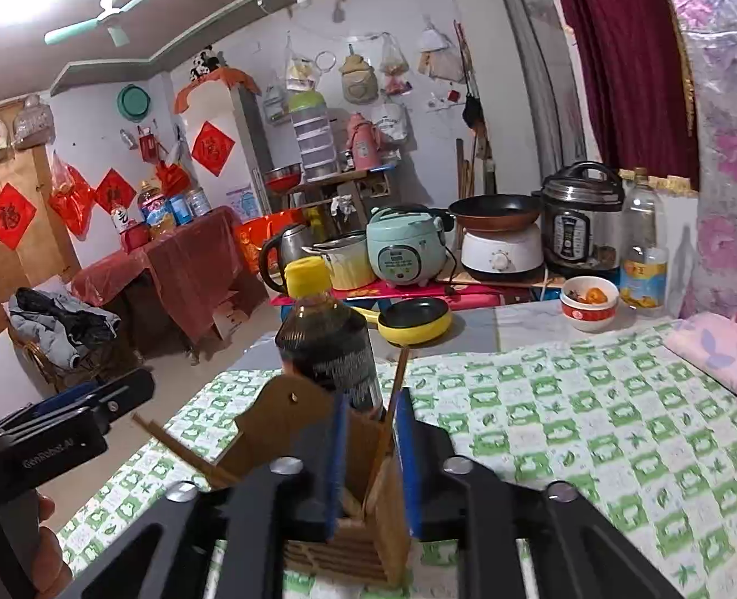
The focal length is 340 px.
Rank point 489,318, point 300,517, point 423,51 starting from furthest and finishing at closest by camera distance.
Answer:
point 423,51 → point 489,318 → point 300,517

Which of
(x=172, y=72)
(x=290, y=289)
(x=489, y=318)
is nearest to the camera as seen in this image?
(x=290, y=289)

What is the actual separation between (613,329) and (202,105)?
2.697 meters

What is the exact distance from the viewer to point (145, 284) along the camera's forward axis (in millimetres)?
1566

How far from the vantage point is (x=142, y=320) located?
210.9cm

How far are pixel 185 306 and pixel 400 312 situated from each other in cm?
139.9

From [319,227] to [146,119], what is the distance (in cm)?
201.7

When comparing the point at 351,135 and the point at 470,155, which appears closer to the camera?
the point at 351,135

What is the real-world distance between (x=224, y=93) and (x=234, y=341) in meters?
1.731

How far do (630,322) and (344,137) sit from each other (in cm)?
211.9

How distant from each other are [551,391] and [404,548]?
0.303 metres

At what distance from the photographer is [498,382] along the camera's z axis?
472 mm

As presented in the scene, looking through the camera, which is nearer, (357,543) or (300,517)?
(300,517)

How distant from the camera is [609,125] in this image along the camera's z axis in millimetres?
688

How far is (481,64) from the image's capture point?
1655 millimetres

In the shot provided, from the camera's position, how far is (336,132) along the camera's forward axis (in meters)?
2.172

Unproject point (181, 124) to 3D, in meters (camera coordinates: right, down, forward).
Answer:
(-1.669, -1.586, 2.434)

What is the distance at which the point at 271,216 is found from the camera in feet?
6.880

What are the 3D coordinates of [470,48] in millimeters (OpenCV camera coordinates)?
(622, -1552, 1619)

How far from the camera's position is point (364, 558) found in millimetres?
205

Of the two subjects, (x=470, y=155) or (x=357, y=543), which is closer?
(x=357, y=543)

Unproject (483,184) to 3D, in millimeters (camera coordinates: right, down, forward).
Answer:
(761, -772, 2105)

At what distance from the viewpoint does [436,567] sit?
0.767ft
